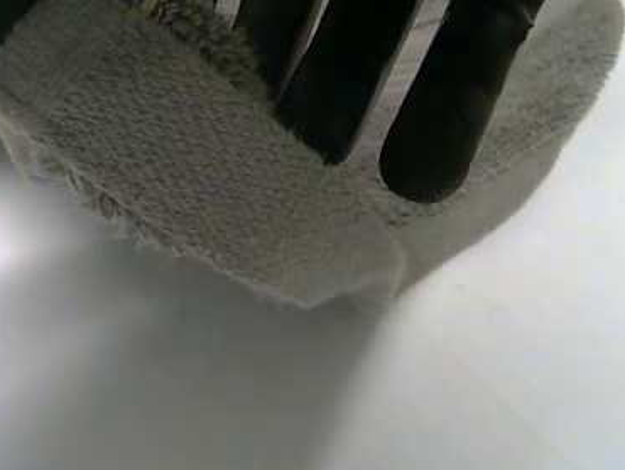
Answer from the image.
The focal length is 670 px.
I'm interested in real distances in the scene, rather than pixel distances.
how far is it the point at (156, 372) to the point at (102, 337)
17 mm
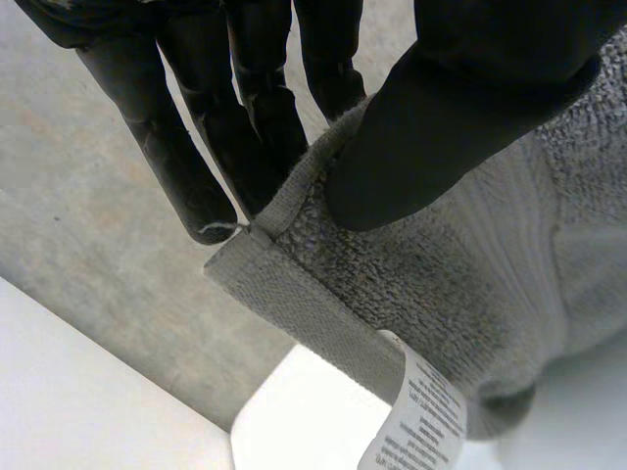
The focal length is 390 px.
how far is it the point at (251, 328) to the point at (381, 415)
349 mm
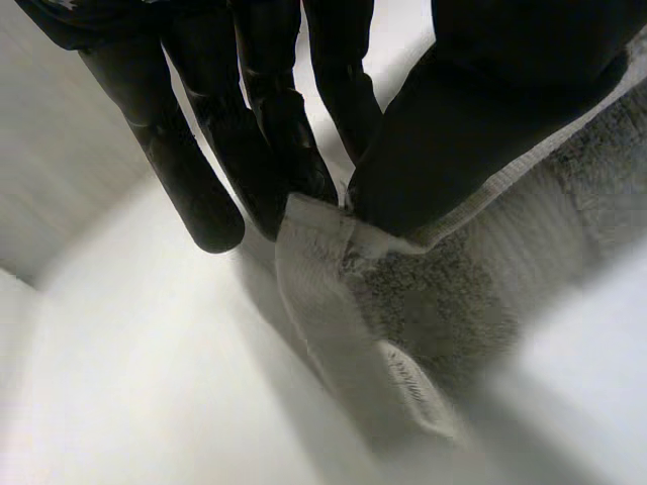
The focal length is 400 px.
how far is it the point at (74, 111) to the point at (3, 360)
332 mm
